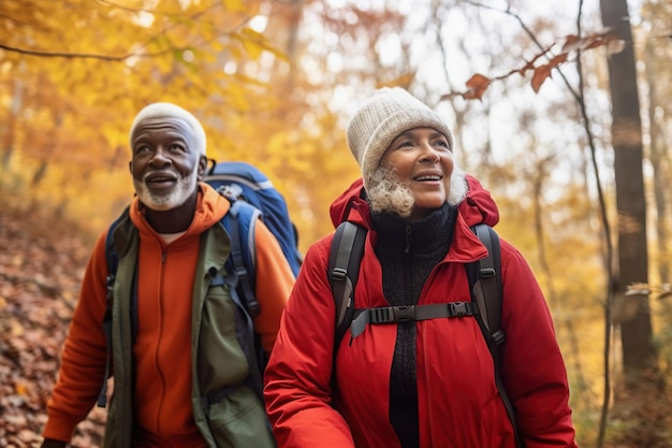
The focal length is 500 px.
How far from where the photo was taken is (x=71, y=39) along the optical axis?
396cm

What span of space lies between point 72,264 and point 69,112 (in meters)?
3.01

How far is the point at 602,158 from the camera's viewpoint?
411 inches

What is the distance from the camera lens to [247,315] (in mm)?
2674

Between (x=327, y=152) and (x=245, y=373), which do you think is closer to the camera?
(x=245, y=373)

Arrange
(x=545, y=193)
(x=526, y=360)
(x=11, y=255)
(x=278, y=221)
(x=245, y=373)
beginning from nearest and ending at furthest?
(x=526, y=360) < (x=245, y=373) < (x=278, y=221) < (x=11, y=255) < (x=545, y=193)

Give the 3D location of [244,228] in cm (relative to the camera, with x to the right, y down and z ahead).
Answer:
(-52, 2, 285)

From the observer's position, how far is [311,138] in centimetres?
945

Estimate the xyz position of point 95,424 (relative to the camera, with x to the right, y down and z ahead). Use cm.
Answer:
(-238, 199, 499)

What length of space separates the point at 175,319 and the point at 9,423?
8.50 ft

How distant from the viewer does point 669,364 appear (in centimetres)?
545

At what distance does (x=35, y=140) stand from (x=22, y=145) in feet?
1.17

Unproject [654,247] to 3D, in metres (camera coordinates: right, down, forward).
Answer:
(7.25, 0.54, 11.50)

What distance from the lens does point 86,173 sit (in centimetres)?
1019

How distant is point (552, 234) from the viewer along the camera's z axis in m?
11.7

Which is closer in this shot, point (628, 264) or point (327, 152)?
point (628, 264)

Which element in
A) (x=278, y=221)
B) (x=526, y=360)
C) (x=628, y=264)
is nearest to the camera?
(x=526, y=360)

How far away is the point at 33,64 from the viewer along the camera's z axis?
3.94m

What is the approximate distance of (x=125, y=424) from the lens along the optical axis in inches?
102

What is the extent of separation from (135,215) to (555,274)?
30.1 feet

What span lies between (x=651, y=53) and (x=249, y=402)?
1207 centimetres

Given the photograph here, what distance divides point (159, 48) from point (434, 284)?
9.13ft

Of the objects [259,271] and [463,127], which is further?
[463,127]
